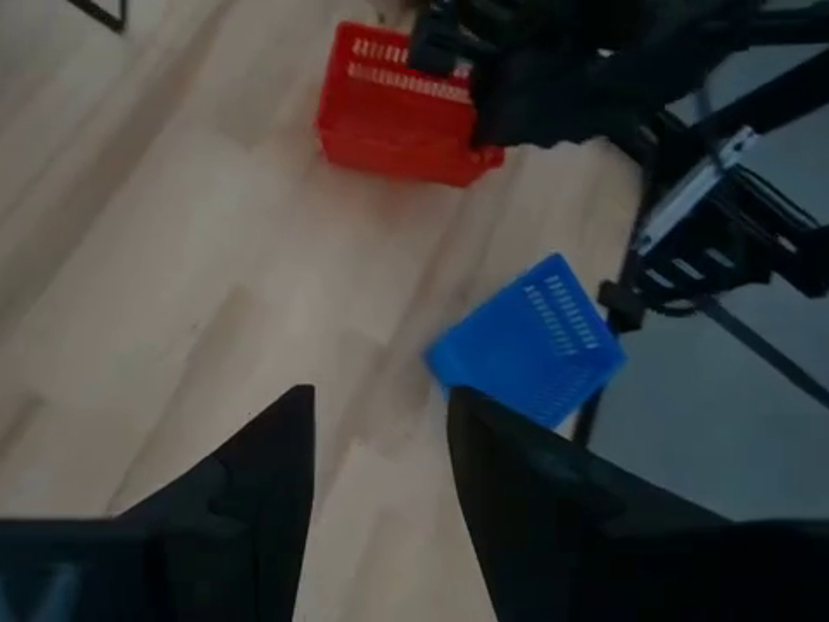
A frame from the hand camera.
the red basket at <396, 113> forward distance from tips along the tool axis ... 43.1 cm
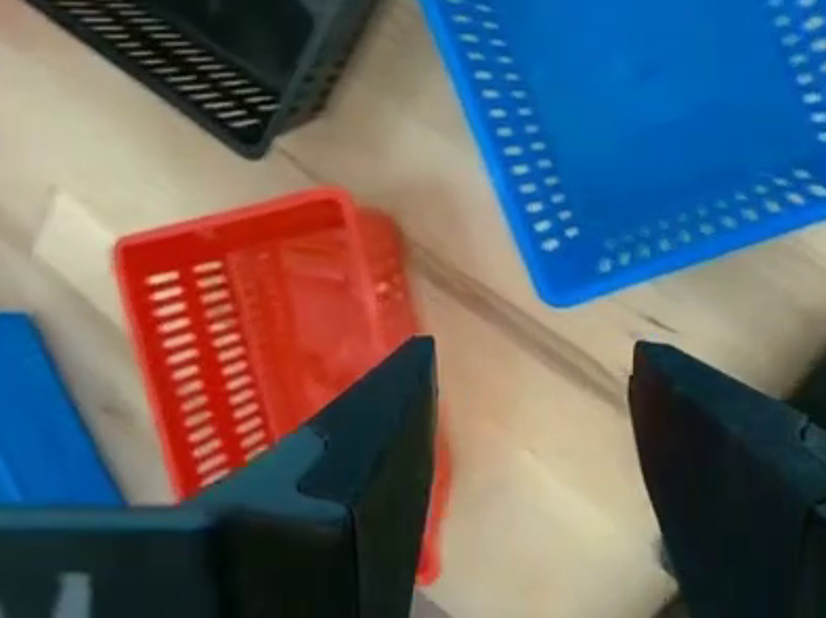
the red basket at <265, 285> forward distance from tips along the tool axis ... 20.2 cm
